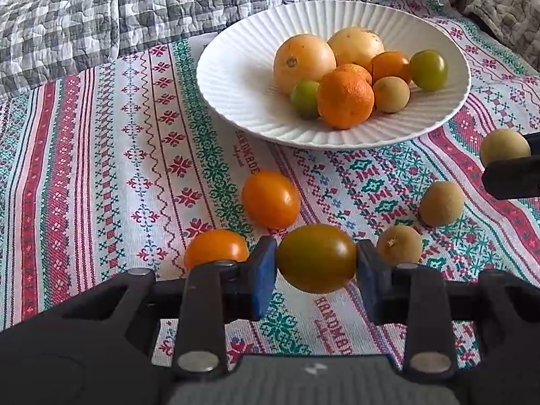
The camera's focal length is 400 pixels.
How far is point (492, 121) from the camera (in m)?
0.299
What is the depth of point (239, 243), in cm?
20.5
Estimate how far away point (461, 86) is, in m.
0.271
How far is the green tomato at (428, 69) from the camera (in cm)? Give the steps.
Actual size ≈ 3.0 cm
Edge pixels: (424, 50), (434, 90)
Size in the image = √((434 − 424)² + (90 − 50)²) = 41 px
Depth = focal length × actual size / size in the image = 400 × 3.0 / 41 = 29.3 cm
